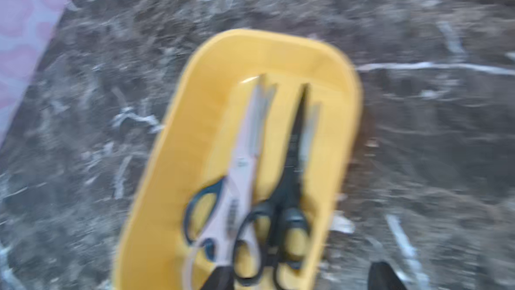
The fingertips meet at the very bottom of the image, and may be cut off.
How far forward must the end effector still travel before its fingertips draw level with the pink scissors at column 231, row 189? 15.4 centimeters
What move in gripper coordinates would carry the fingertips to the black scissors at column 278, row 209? 1.8 centimeters to the left, 9.8 centimeters down and 13.7 centimeters forward
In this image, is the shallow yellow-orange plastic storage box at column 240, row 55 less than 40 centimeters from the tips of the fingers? yes
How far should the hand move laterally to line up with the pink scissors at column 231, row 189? 6.3 centimeters to the left
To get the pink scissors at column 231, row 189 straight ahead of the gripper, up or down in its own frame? down
